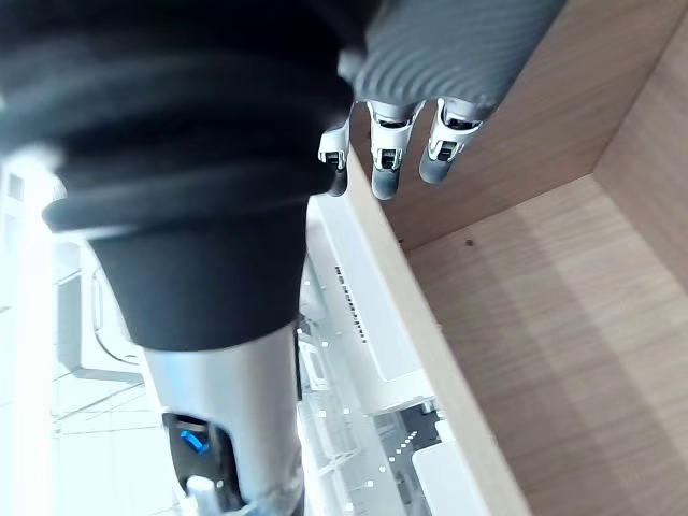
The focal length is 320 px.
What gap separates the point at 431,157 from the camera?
6.08 inches

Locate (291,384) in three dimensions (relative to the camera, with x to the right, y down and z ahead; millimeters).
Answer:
(-10, 27, 78)

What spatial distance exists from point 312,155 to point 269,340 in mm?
40

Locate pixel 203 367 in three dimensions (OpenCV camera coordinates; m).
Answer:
(-0.027, 0.020, 0.066)

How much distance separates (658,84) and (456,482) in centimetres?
41.9

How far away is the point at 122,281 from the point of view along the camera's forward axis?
0.062 m

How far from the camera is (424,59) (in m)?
0.074

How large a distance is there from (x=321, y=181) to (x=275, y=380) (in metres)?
0.045

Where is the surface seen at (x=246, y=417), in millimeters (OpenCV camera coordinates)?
(-19, 32, 71)

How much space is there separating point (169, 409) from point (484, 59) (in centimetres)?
10.8

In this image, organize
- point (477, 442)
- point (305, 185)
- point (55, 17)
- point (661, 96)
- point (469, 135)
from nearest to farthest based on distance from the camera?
1. point (55, 17)
2. point (305, 185)
3. point (469, 135)
4. point (477, 442)
5. point (661, 96)

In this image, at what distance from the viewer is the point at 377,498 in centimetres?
20.1

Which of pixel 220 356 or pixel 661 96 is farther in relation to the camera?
pixel 661 96

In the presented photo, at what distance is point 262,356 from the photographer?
70 mm

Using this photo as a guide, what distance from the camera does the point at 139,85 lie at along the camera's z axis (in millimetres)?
45

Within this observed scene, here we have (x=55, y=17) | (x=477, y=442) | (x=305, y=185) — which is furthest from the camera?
(x=477, y=442)

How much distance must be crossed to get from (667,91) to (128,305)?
48.0 centimetres

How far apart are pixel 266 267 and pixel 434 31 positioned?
5.9cm

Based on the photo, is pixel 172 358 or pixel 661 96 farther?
pixel 661 96

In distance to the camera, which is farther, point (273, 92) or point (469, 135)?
point (469, 135)

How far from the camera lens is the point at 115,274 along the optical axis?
0.202ft

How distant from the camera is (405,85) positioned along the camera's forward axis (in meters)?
0.082

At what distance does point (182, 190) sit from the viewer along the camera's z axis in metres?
0.052
